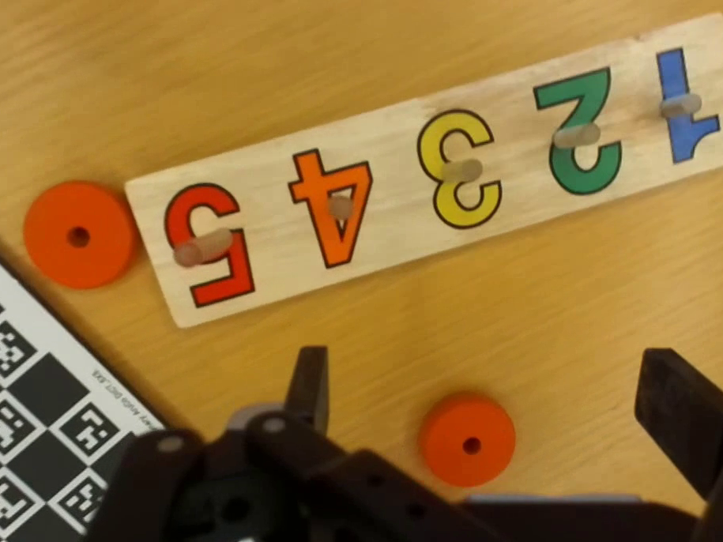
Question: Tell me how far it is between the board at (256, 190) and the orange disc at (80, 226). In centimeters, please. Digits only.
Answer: 5.9

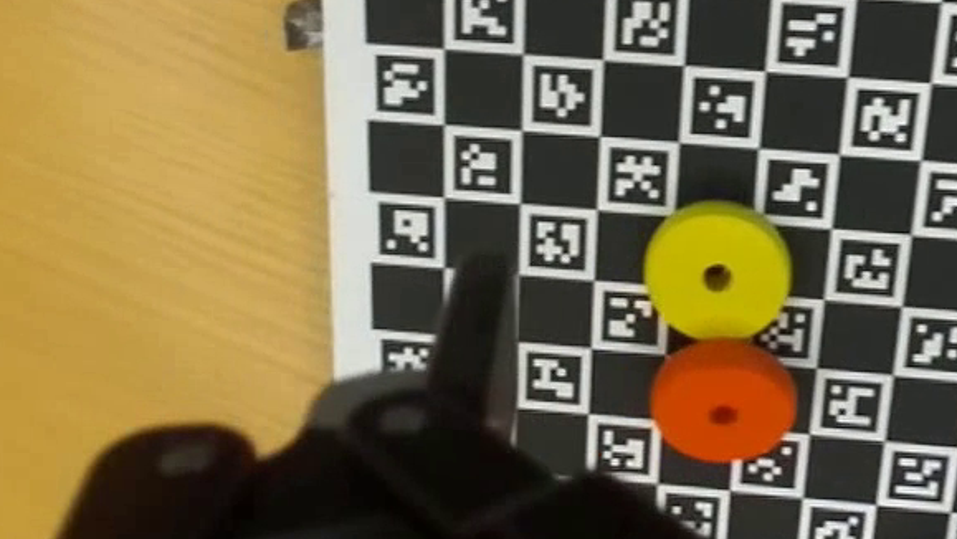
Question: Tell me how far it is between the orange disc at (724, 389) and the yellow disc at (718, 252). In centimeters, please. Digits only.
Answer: 3.5

